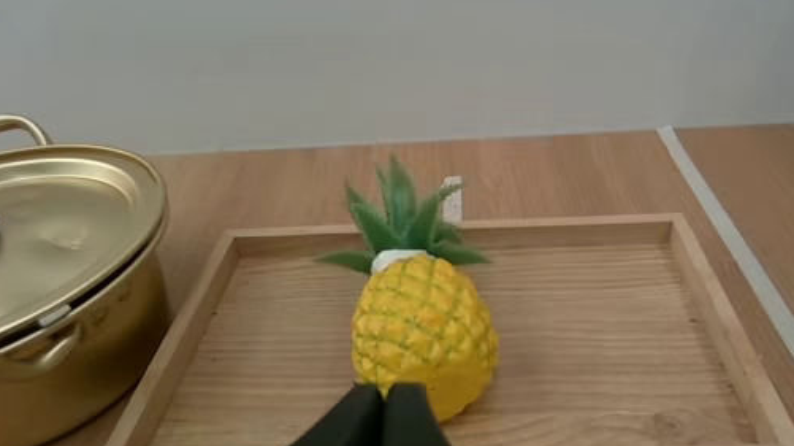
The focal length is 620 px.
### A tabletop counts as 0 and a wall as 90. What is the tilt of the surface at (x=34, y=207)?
6°

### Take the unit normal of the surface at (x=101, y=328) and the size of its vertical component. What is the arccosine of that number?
77°

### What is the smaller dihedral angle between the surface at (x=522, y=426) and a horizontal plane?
1°

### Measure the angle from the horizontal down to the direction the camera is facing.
33°

